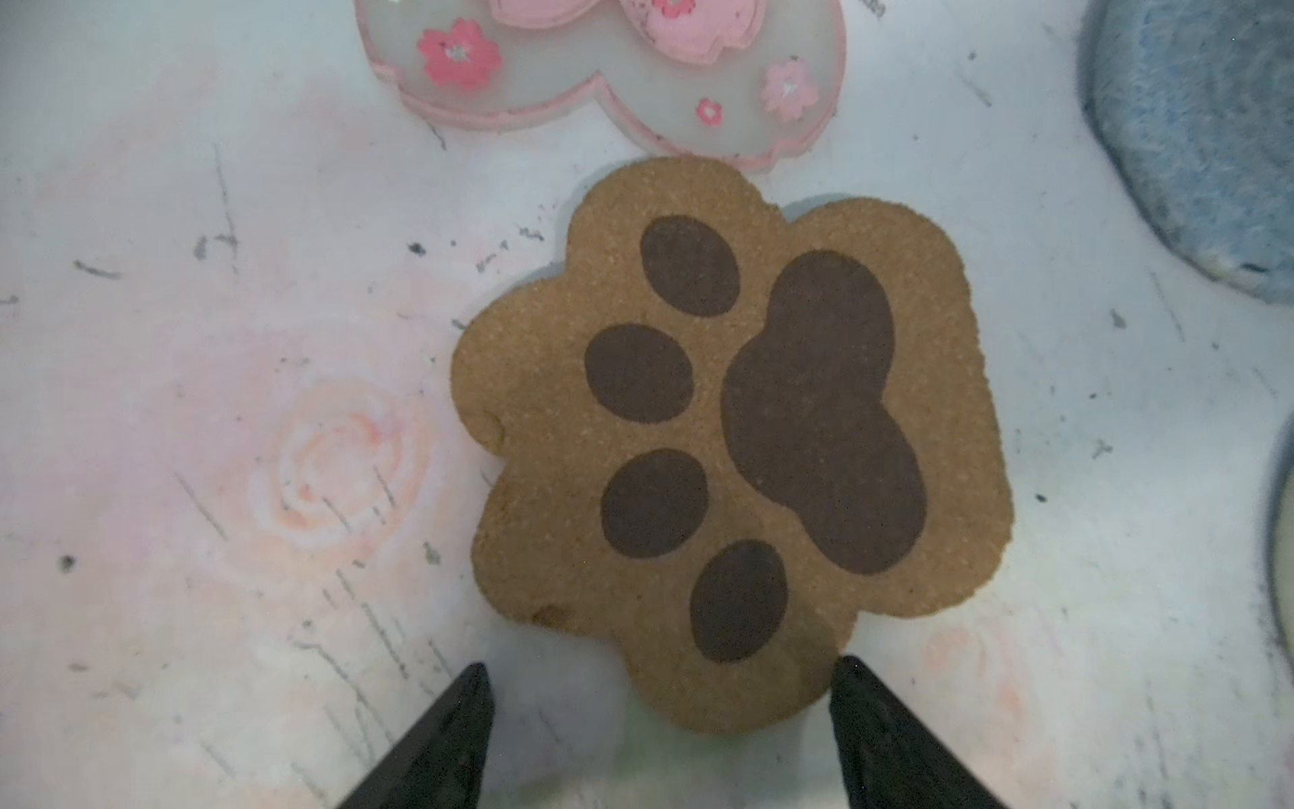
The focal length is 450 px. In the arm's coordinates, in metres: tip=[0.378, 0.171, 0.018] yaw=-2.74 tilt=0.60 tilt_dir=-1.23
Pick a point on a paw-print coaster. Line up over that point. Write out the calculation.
Paw-print coaster: at (730, 400)
Spot straight below the gripper: (654, 672)
Gap right in the image ≈ 0.017 m
Gap up in the image ≈ 0.056 m
Image right, in the arm's axes = (cos(yaw), sin(yaw)) = (cos(-2.74), sin(-2.74)) = (-0.920, -0.391)
Image up, in the arm's axes = (-sin(yaw), cos(yaw)) = (0.391, -0.920)
Move = gap right × image right + gap up × image up = 0.017 × (-0.920, -0.391) + 0.056 × (0.391, -0.920) = (0.006, -0.058) m
Goal = tip + move = (0.378, 0.171) + (0.006, -0.058) = (0.384, 0.113) m
Length of the move = √(0.006² + (-0.058)²) = 0.058 m
Already lined up (within 0.02 m)? 0.058 ≥ 0.02, so no
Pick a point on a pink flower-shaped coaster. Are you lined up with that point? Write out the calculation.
Pink flower-shaped coaster: at (712, 77)
Spot straight below the gripper: (654, 672)
Gap right in the image ≈ 0.014 m
Gap up in the image ≈ 0.135 m
Image right, in the arm's axes = (cos(yaw), sin(yaw)) = (cos(-2.74), sin(-2.74)) = (-0.920, -0.391)
Image up, in the arm's axes = (-sin(yaw), cos(yaw)) = (0.391, -0.920)
Move = gap right × image right + gap up × image up = 0.014 × (-0.920, -0.391) + 0.135 × (0.391, -0.920) = (0.040, -0.130) m
Goal = tip + move = (0.378, 0.171) + (0.040, -0.130) = (0.418, 0.041) m
Length of the move = √(0.040² + (-0.130)²) = 0.136 m
Lined up (within 0.02 m)? 0.136 ≥ 0.02, so no
